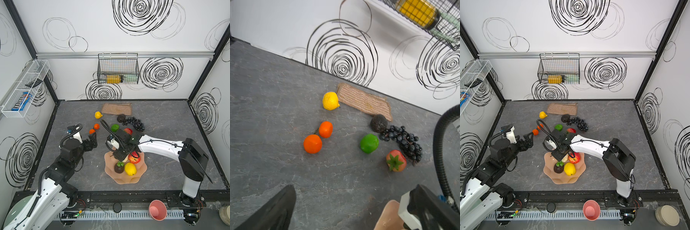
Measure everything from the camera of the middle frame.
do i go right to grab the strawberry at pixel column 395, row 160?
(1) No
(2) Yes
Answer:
2
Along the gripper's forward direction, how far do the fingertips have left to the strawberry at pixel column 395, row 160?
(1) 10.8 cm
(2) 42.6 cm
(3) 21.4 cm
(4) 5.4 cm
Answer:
3
